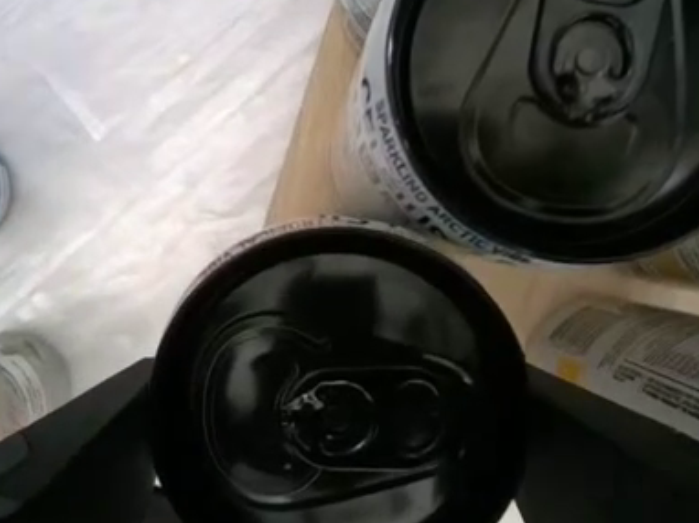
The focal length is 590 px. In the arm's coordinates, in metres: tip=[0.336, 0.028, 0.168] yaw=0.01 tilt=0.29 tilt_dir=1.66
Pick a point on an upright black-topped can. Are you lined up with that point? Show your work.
Upright black-topped can: pixel (337, 399)
Spot straight below the gripper: (321, 381)
Offset right in the image: about 0.002 m
Offset up in the image: about 0.001 m
Image right, in the arm's axes = (cos(yaw), sin(yaw)) = (cos(0.01), sin(0.01)) = (1.000, 0.010)
Image up, in the arm's axes = (-sin(yaw), cos(yaw)) = (-0.010, 1.000)
Move = offset right * image right + offset up * image up = 0.002 * (1.000, 0.010) + 0.001 * (-0.010, 1.000) = (0.002, 0.001) m
New position = tip + move = (0.336, 0.028) + (0.002, 0.001) = (0.338, 0.029) m
Distance to move = sqrt(0.002^2 + 0.001^2) = 0.002 m
Lined up (within 0.02 m)? 0.002 < 0.02, so yes
